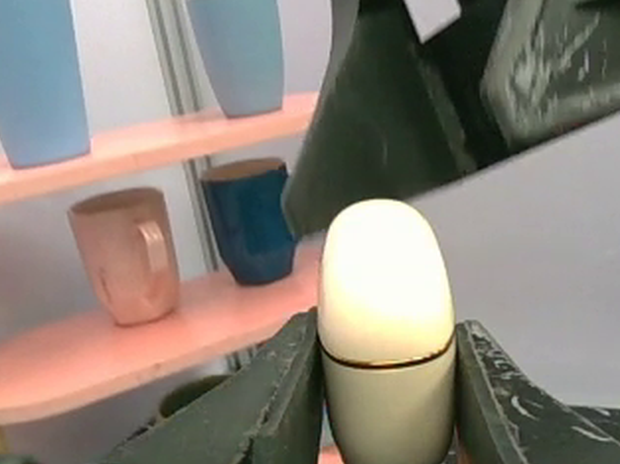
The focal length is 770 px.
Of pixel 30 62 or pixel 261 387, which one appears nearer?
pixel 261 387

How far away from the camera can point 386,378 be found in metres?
0.119

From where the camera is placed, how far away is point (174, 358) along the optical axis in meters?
0.640

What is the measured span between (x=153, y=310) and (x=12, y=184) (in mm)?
192

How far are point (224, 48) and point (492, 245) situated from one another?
37.9cm

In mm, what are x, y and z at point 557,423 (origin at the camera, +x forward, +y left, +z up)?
(90, -30, -23)

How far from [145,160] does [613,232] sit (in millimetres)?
489

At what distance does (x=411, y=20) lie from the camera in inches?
10.21

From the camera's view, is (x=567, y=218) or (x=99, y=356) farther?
(x=567, y=218)

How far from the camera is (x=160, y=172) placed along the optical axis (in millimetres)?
967

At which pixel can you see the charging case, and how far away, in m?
(384,334), 0.118 m

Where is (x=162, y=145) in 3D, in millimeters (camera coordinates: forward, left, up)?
(612, 112, 67)

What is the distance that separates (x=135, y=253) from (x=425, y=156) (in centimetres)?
47.2

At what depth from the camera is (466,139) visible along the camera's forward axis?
0.841 ft

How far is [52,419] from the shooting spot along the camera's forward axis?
32.74 inches

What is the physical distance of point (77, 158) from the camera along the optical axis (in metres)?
0.618

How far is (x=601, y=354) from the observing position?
0.838 metres

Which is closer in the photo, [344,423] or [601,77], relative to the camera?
[344,423]
